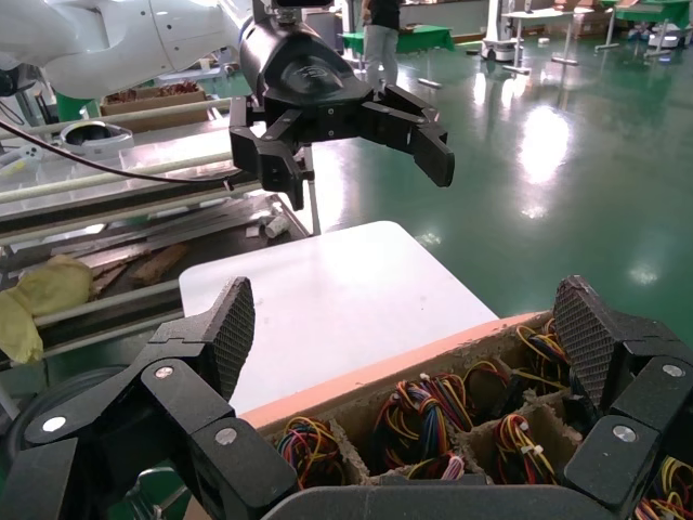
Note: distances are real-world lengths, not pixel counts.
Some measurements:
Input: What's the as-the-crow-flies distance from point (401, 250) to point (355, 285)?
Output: Somewhere around 16.5cm.
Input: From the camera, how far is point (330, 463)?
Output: The depth is 41.2cm.
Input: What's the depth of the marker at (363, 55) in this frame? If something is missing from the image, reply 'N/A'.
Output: N/A
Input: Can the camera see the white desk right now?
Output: Yes
